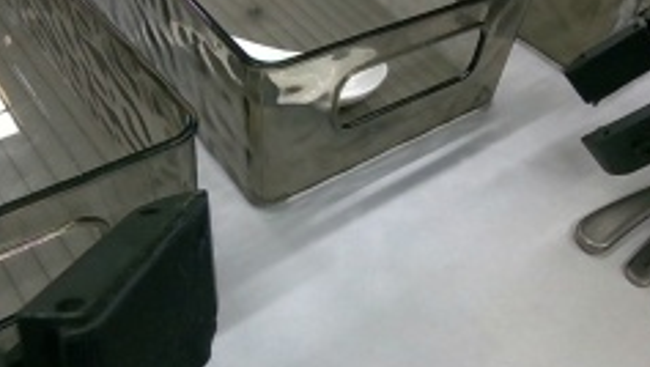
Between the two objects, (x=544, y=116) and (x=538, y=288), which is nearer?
(x=538, y=288)

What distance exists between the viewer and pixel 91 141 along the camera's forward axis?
26.9 cm

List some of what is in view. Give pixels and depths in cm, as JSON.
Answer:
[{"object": "metal cutlery", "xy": [645, 212], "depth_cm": 26.6}]

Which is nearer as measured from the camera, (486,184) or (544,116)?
(486,184)

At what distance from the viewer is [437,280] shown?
0.776 feet

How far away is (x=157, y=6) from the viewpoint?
25.3 cm

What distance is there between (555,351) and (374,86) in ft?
0.518

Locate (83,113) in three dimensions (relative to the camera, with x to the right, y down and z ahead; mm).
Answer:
(-107, -32, 279)

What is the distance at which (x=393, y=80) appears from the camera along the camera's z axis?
31.7 cm

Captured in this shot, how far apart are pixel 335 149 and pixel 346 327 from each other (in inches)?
2.97

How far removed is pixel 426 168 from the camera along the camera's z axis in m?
0.280

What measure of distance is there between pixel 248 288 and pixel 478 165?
0.415ft

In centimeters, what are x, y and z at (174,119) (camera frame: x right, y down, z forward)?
(-4.6, -2.0, 18.9)

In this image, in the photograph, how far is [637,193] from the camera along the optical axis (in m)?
0.275

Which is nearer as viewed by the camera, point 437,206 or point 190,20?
point 190,20

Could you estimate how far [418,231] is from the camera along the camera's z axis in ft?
0.832

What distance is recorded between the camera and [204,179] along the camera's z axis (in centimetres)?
26.5

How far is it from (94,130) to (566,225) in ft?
0.705
